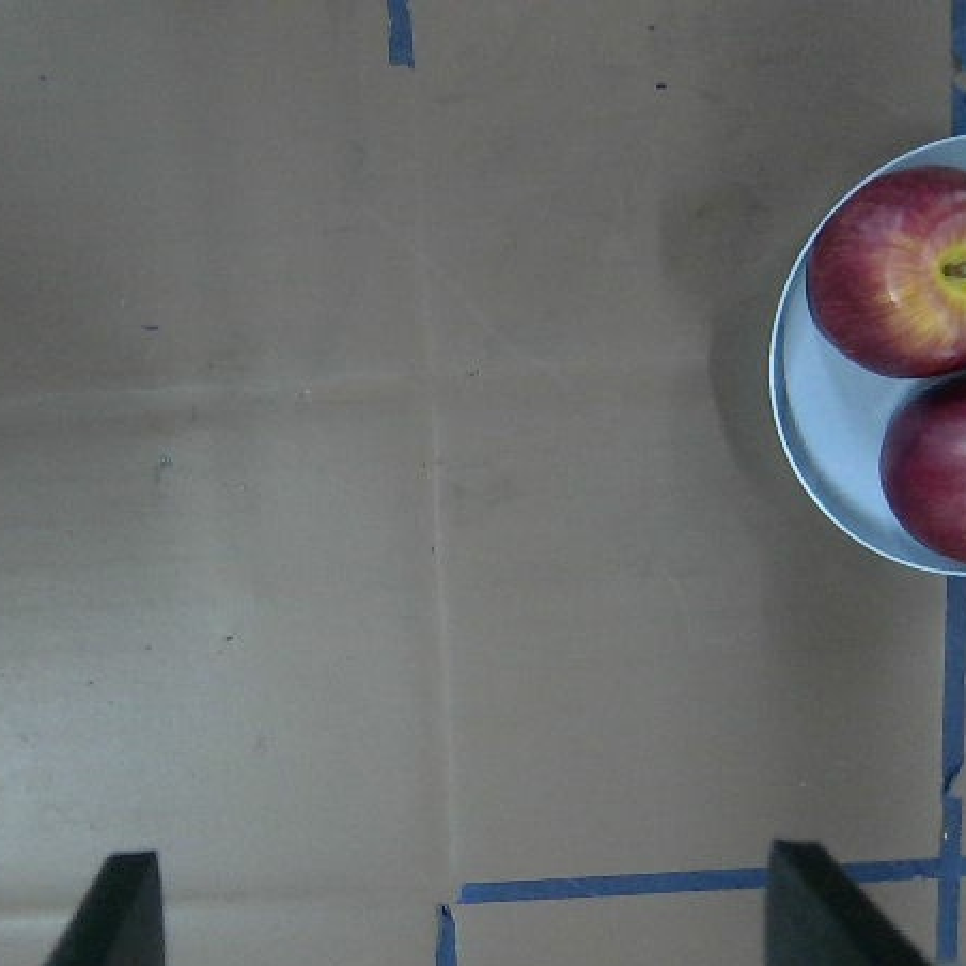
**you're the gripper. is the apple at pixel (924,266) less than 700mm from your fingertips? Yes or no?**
yes

